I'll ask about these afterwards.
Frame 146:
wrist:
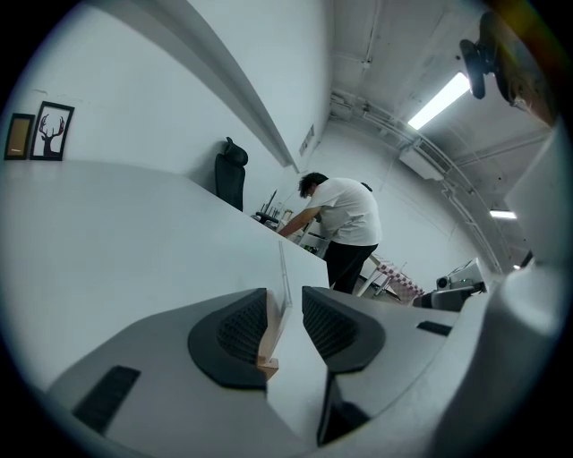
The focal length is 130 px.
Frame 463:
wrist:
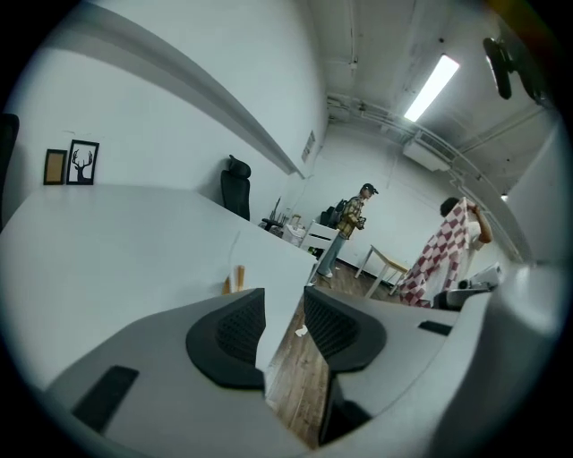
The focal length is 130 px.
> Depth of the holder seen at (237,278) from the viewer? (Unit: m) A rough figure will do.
0.3
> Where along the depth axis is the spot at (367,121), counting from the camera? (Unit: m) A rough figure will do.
2.1
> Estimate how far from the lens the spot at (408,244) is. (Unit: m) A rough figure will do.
2.2
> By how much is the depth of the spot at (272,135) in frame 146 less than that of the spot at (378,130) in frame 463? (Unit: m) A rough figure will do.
0.8
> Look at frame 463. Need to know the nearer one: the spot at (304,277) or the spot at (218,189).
spot at (304,277)
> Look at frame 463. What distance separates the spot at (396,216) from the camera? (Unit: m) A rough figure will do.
2.3
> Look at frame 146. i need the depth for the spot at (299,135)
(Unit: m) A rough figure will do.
1.6
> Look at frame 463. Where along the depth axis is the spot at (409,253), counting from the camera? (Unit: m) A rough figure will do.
2.2
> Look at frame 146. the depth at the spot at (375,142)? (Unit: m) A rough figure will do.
2.2
